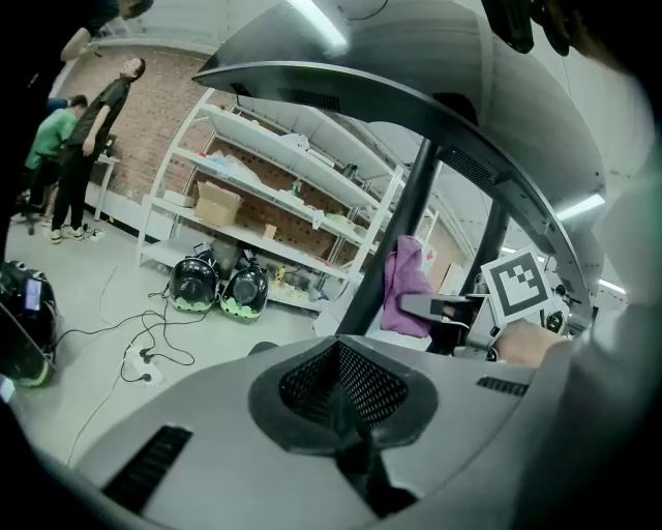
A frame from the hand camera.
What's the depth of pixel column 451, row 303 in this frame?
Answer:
157 mm
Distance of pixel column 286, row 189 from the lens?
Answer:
1763 mm
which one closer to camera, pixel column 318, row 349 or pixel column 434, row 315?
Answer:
pixel column 318, row 349
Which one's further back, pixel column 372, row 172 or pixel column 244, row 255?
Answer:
pixel column 372, row 172
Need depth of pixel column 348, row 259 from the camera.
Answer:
2357 mm
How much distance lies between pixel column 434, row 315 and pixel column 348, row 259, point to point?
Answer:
2195 mm
